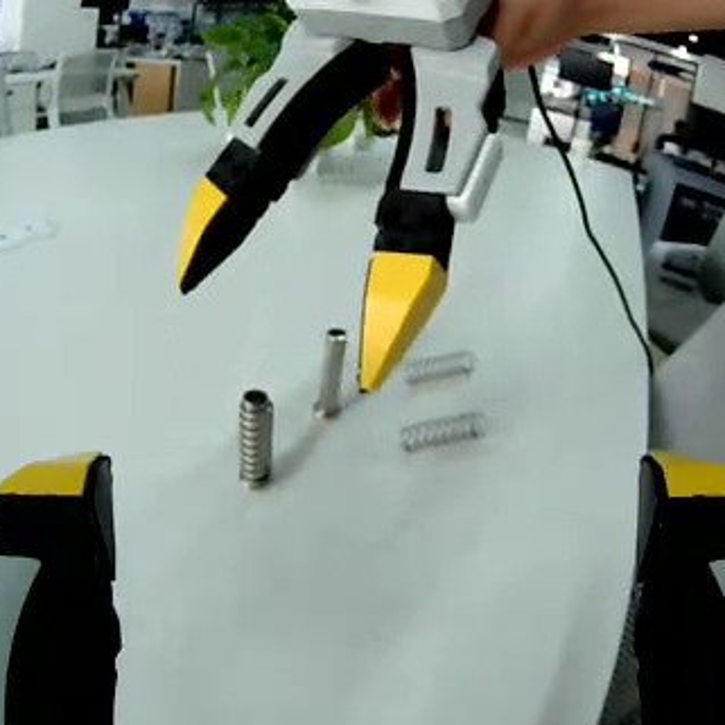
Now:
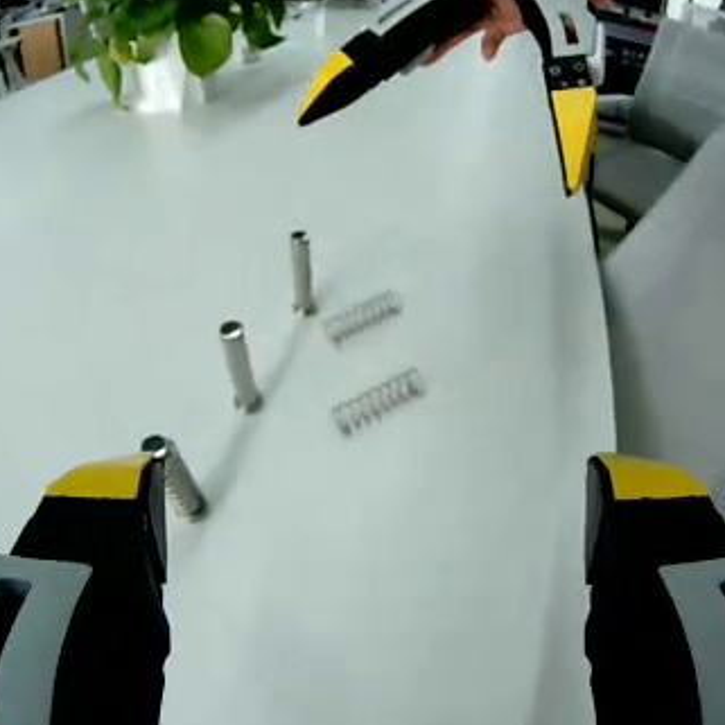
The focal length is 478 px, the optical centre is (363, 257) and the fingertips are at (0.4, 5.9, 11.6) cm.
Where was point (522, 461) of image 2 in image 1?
[564, 505]
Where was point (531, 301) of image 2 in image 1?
[587, 386]
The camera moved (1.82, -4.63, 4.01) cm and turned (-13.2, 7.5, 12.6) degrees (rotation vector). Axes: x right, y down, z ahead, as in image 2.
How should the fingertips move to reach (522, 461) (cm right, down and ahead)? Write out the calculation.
Same point in image 1: (564, 505)
Lens distortion: too large to triangulate
Estimated depth ≈ 22.2 cm
Right of the camera ≈ 8.3 cm
Down from the camera ≈ 10.6 cm
Offset = (right, down, depth) − fingertips = (8.3, 10.6, 22.2) − (0.4, 5.9, 11.6) = (7.9, 4.7, 10.6) cm
Would closing now pinch that exact spot? no
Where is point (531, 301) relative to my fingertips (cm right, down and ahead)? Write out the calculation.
Same point in image 1: (587, 386)
Lens distortion: too large to triangulate
Estimated depth ≈ 32.5 cm
Right of the camera ≈ 12.0 cm
Down from the camera ≈ 3.1 cm
Offset = (right, down, depth) − fingertips = (12.0, 3.1, 32.5) − (0.4, 5.9, 11.6) = (11.6, -2.8, 20.9) cm
Would closing now pinch that exact spot? no
